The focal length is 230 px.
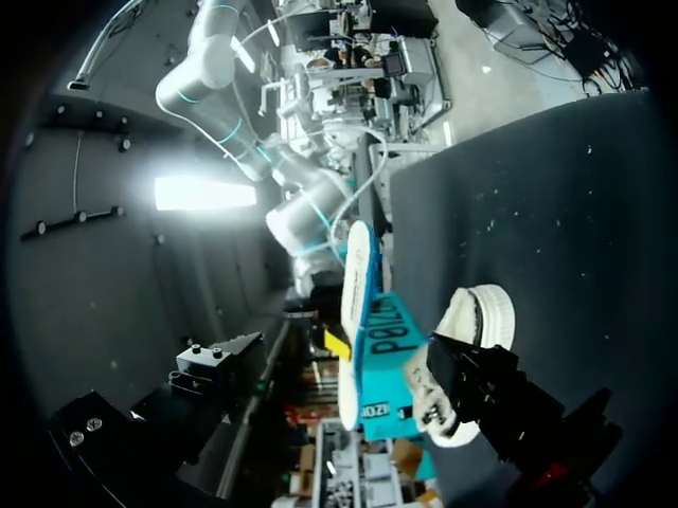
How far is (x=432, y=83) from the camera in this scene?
4.210 ft

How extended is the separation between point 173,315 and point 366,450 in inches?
104.97

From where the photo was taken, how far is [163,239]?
1.983 meters

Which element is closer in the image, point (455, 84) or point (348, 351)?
point (348, 351)

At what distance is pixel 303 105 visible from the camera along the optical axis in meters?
1.150

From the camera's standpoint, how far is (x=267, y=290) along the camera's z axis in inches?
204.42

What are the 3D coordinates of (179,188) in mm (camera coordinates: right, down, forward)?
(-1534, -662, 1579)

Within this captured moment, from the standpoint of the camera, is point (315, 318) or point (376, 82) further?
point (376, 82)

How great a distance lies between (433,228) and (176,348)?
300.4 cm

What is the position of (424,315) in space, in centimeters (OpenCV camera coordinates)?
(17.9, 12.6, 47.7)

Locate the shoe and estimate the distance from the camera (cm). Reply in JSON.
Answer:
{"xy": [476, 337], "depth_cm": 18.1}

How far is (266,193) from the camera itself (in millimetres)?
5073

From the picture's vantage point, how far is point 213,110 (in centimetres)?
37.7

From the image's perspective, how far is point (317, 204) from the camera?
406 mm

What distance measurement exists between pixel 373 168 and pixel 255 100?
182.62 inches

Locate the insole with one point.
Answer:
[357, 302]

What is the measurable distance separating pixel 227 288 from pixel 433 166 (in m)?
3.838

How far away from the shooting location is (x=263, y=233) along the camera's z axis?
16.388 ft

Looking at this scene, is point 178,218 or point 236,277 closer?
point 178,218
